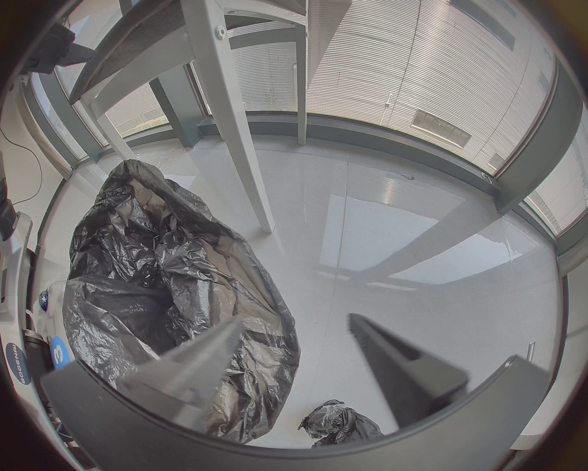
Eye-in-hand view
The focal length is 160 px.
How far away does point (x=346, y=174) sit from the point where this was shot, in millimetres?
469
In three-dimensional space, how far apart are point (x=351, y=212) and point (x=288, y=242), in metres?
0.188
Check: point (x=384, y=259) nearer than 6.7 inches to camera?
No
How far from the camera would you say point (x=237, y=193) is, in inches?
17.9
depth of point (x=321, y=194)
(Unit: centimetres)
43.9
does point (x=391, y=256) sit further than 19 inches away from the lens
No
